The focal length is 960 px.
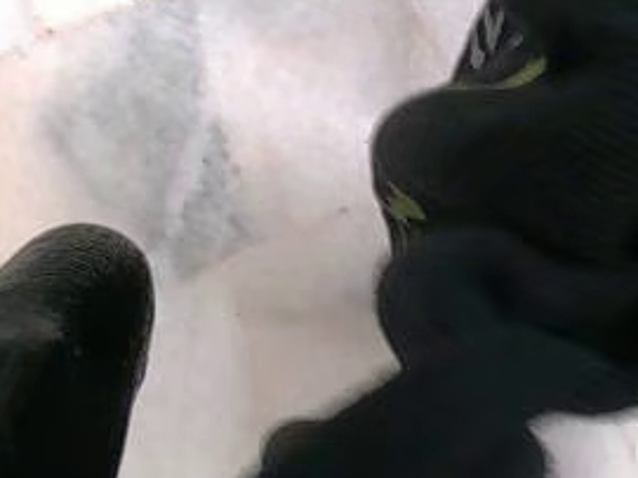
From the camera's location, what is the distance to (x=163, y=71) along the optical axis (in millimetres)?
824

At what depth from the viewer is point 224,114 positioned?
0.816 meters

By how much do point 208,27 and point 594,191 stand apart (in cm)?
77.7

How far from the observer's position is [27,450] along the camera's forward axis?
0.218 feet

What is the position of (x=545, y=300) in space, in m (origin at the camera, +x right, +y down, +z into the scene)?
(0.022, 0.006, 0.091)

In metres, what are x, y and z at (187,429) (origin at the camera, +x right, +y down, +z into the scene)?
(-0.101, 0.149, 0.761)

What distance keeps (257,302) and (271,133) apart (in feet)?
0.473

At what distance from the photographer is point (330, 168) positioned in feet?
2.645

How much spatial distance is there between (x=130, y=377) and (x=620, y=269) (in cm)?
4.7

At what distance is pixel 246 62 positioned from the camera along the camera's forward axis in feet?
2.710

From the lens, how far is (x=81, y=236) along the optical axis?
97mm

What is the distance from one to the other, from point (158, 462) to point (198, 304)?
0.415 feet

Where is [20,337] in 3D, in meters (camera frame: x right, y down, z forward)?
(-0.022, 0.007, 0.072)

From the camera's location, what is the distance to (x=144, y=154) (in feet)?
2.653

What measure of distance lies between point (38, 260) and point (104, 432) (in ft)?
0.057

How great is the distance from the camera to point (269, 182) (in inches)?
31.63

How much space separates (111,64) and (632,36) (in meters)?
0.783

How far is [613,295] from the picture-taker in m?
0.090
